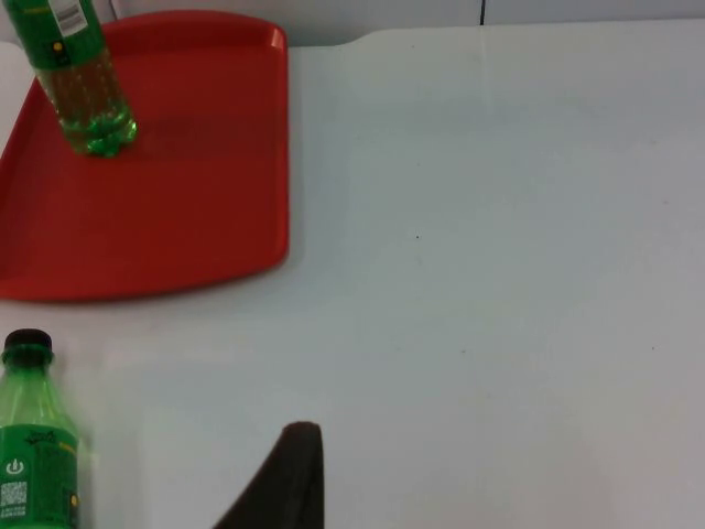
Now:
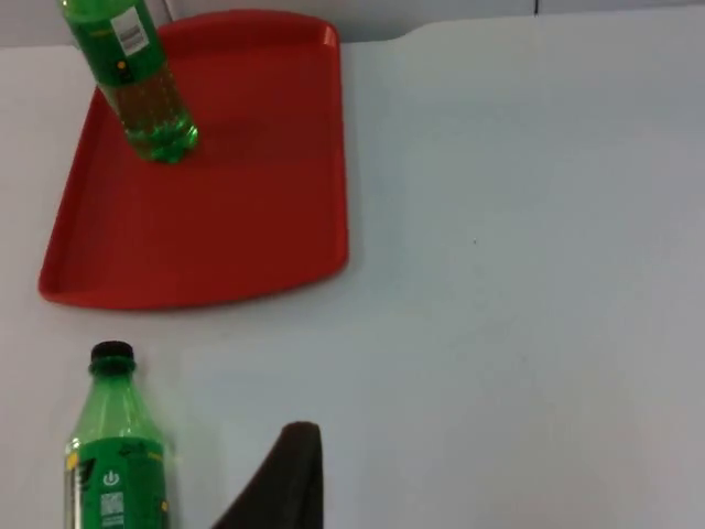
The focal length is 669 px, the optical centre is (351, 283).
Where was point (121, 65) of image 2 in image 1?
[57, 47]
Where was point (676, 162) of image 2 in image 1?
[617, 167]
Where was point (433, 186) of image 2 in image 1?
[377, 185]
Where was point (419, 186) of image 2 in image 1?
[363, 184]
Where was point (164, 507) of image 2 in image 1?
[74, 502]
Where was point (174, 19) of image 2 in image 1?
[119, 17]
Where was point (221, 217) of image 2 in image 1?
[157, 210]
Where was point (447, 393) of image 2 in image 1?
[385, 387]
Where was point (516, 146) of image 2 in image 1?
[460, 148]
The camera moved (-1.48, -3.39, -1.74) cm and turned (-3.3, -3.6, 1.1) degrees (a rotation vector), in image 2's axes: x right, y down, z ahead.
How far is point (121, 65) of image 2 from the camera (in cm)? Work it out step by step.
Match in image 1: (57, 47)
Lens distortion: small
With the camera's turn undone = (57, 47) rotated by (3.3, 3.6, -1.1) degrees = (95, 15)
Disparity in y = 15 - 65 = -50 px
Pixels from centre = 15 - 283 = -268 px
Depth = (focal length * move down - pixels from centre * move ahead) / disparity = (669 * (-3.39) - (-268) * (-1.74)) / (-50) = (-2267.91 - 466.32) / (-50) = -2734.23 / (-50) = 54.7 cm
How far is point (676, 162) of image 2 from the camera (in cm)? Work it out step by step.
Match in image 1: (617, 167)
Lens distortion: small
With the camera's turn undone = (617, 167) rotated by (3.3, 3.6, -1.1) degrees = (668, 117)
Disparity in y = 117 - 162 = -45 px
Pixels from centre = 117 - 283 = -166 px
Depth = (focal length * move down - pixels from centre * move ahead) / disparity = (669 * (-3.39) - (-166) * (-1.74)) / (-45) = (-2267.91 - 288.84) / (-45) = -2556.75 / (-45) = 56.8 cm
